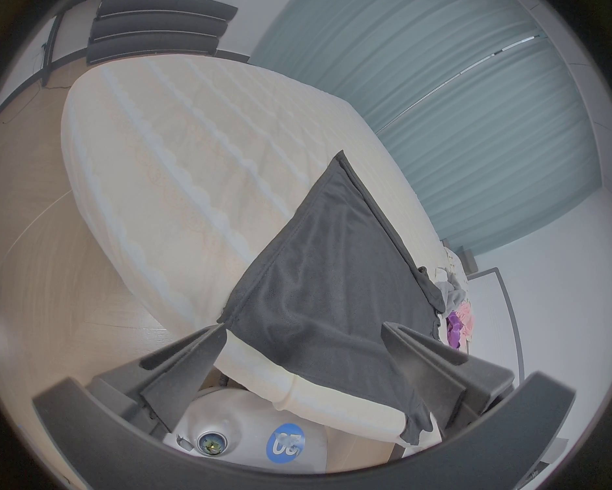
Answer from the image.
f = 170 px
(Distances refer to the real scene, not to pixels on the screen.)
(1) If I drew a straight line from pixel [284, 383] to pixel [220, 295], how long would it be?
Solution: 105 millimeters
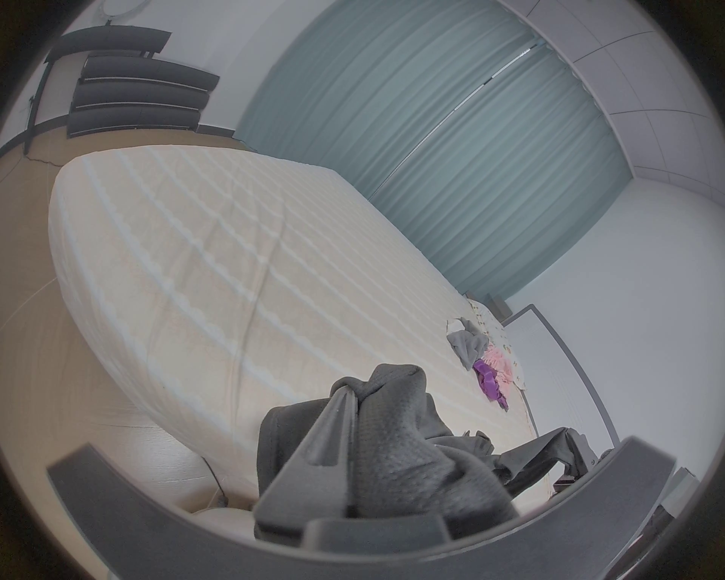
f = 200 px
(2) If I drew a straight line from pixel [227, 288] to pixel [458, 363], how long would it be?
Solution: 676 millimeters
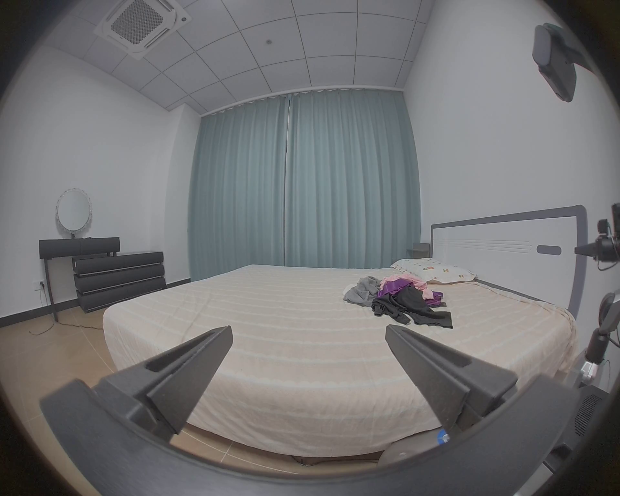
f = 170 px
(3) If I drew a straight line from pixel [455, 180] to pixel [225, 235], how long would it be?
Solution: 2708 millimeters
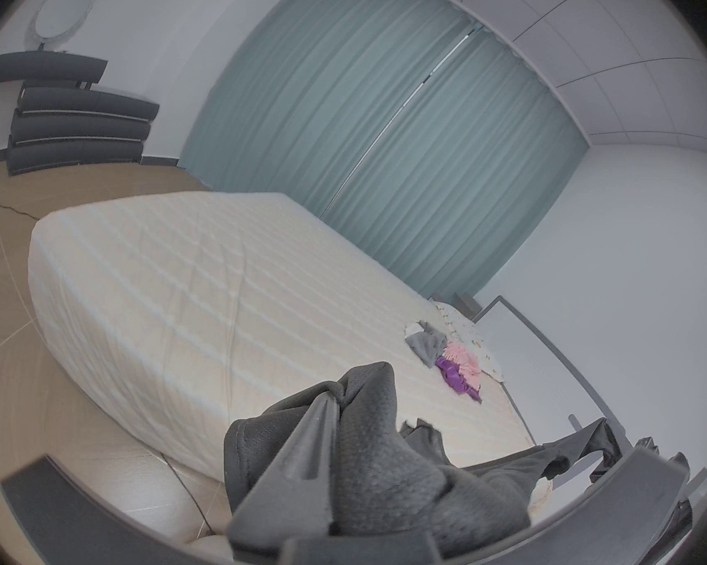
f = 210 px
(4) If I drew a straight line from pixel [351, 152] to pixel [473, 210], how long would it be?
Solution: 1180 millimeters
